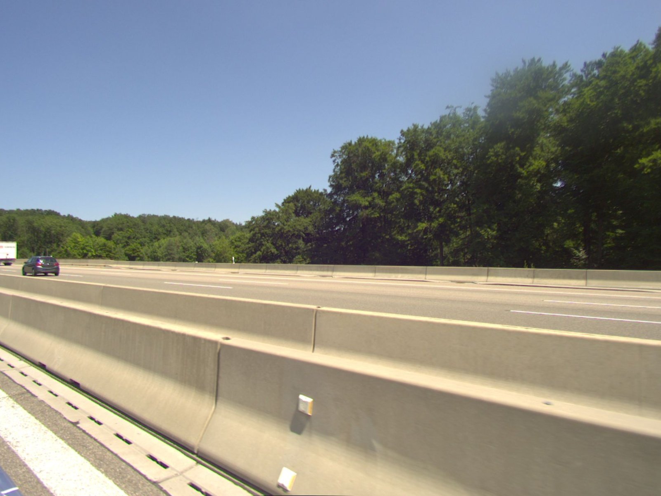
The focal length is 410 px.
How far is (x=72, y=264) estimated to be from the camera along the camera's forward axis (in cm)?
2806

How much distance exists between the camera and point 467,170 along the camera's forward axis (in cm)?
5704

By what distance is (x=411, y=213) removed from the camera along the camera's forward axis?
57.0 meters

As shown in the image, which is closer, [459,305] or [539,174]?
[459,305]

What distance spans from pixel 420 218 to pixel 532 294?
1730 inches

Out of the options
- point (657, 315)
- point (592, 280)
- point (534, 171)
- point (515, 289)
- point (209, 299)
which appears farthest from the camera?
point (534, 171)

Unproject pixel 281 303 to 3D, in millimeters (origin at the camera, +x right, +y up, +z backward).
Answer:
(-1448, -1592, -12210)

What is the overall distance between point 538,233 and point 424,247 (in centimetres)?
2121

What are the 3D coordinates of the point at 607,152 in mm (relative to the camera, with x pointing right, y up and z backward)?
(25633, 8635, -39955)

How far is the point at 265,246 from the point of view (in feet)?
220

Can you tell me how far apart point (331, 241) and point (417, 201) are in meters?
21.1

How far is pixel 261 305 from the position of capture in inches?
457

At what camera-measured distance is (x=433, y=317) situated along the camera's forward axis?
9.73 m

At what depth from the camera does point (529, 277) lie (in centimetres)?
2149

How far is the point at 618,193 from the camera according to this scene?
136 feet

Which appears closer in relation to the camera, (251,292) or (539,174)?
(251,292)

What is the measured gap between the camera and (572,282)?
20246mm

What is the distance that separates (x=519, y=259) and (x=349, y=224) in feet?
85.9

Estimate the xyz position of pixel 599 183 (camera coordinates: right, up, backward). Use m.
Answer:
(25.26, 5.91, -40.49)

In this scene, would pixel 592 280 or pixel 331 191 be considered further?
pixel 331 191

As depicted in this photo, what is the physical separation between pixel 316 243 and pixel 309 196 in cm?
951

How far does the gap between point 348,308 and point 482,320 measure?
11.0 feet

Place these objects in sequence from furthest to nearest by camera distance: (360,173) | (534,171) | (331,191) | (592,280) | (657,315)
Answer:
(331,191) → (360,173) → (534,171) → (592,280) → (657,315)
